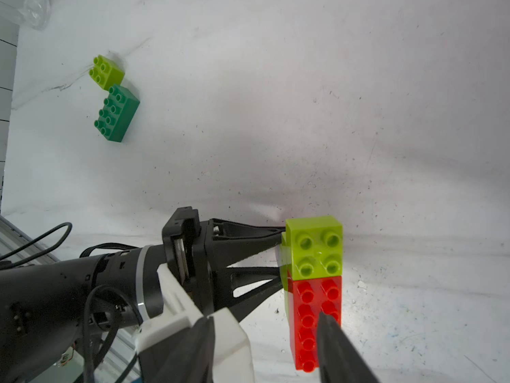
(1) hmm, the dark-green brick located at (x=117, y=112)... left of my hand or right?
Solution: left
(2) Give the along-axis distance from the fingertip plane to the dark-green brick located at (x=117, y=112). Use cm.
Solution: 25.1 centimetres
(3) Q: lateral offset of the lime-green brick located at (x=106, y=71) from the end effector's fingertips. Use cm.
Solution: left: 21.0 centimetres
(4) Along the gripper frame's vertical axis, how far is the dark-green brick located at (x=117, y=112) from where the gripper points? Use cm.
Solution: up: 4.8 centimetres
